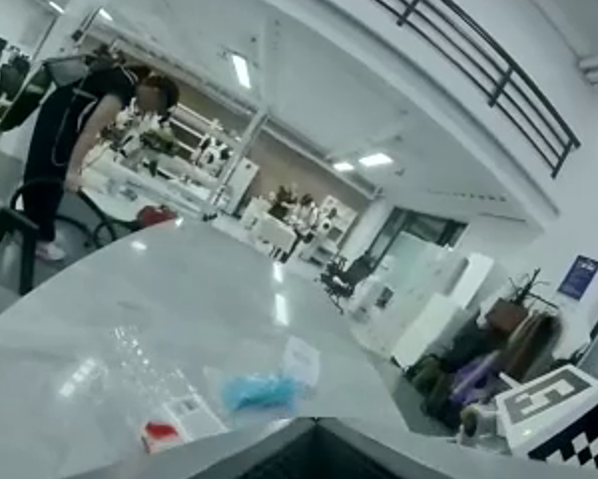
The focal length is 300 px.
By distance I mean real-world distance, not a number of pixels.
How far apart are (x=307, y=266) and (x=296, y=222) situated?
88.0cm

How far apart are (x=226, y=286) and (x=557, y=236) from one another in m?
3.676

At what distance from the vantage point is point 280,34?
323.9 cm

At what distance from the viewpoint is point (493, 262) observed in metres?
3.076

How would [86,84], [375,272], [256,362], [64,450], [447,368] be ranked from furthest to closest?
[375,272]
[447,368]
[86,84]
[256,362]
[64,450]

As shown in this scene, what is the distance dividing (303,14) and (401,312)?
142.38 inches

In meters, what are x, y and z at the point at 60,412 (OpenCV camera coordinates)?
(-0.216, 0.148, 0.205)

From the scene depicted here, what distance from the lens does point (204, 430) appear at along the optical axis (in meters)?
0.220

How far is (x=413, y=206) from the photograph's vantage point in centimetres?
559.4

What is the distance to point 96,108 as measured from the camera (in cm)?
136.4

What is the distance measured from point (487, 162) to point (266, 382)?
10.389 feet

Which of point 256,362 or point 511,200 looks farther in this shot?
point 511,200

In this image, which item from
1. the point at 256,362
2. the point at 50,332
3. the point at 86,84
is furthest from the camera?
the point at 86,84

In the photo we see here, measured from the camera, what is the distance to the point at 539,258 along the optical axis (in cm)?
284.9

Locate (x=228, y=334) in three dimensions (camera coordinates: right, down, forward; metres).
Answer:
(-0.124, 0.163, 0.501)

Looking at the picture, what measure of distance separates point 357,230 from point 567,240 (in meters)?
3.743

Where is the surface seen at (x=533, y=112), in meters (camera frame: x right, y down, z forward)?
(2.680, -1.542, 2.873)

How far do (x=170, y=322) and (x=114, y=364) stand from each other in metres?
0.143

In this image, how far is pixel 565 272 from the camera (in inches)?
96.62

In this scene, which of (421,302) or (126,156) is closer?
(126,156)

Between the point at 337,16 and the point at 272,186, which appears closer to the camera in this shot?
the point at 337,16

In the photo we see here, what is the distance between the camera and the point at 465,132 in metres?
2.626

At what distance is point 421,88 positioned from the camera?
2514 mm
